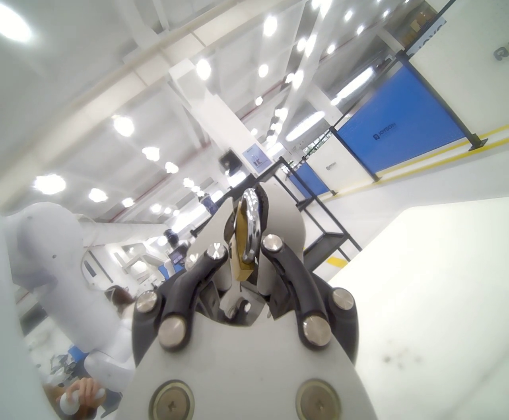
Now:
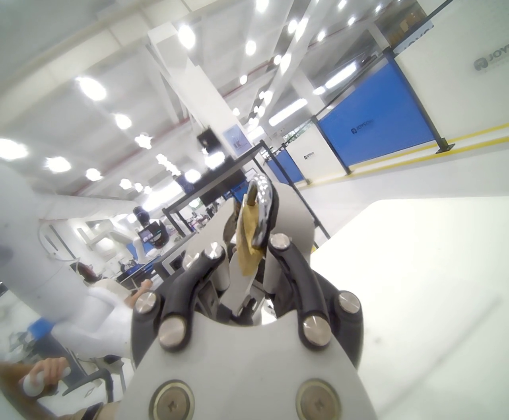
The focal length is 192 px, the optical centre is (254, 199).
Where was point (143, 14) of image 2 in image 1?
[163, 55]
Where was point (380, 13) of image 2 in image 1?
[388, 18]
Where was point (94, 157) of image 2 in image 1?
[127, 186]
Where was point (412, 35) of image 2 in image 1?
[426, 33]
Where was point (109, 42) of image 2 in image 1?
[136, 83]
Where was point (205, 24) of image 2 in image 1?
[219, 56]
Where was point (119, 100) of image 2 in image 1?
[147, 133]
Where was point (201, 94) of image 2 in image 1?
[220, 120]
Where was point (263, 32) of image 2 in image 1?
[273, 54]
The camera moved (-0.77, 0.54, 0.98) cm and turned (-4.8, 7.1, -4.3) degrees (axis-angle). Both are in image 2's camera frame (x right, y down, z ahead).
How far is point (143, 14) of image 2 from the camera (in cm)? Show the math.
Match in image 1: (163, 55)
Lens distortion: too large to triangulate
Depth ≈ 316.3 cm
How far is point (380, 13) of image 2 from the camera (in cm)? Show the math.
Match in image 1: (388, 18)
Lens distortion: too large to triangulate
Depth ≈ 572.5 cm
